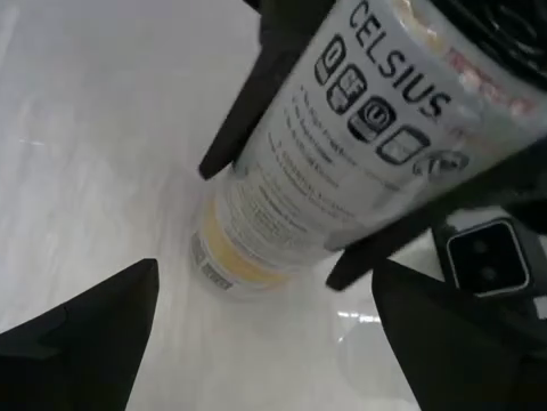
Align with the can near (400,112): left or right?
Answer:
right
